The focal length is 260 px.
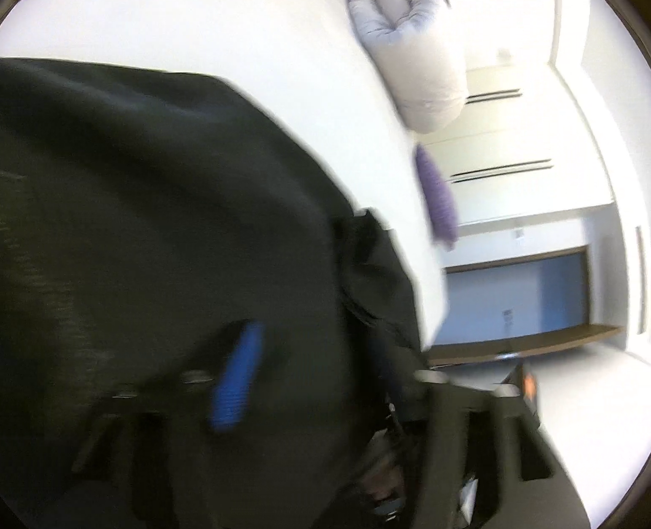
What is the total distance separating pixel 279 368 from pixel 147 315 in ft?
0.239

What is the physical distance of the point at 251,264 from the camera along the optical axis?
0.123 meters

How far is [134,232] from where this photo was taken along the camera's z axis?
0.245ft

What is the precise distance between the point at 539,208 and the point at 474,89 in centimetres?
140.2

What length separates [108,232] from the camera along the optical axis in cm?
6.6

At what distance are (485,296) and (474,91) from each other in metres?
2.154

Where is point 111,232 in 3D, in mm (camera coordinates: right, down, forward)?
(-72, -10, 67)

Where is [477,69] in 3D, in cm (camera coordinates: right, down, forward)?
(172.6, -214.9, 194.4)

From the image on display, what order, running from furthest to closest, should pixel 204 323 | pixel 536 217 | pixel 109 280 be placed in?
pixel 536 217, pixel 204 323, pixel 109 280

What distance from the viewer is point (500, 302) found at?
213.8cm

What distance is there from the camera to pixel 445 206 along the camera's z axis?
3.440 feet

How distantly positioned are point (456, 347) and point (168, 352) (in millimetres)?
2333

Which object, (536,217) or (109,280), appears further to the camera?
(536,217)

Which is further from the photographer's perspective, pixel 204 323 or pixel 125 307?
pixel 204 323

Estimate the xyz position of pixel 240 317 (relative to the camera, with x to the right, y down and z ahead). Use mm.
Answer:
(-38, 24, 113)

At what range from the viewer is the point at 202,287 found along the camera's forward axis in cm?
9.8

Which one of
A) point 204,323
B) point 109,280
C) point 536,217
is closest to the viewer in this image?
point 109,280

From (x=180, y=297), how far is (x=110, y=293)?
2.9 centimetres

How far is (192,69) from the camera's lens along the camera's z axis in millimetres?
109

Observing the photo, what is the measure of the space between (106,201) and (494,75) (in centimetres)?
336.7

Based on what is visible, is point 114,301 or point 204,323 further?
point 204,323

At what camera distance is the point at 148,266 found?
0.079 m

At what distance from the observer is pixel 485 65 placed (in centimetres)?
189.0
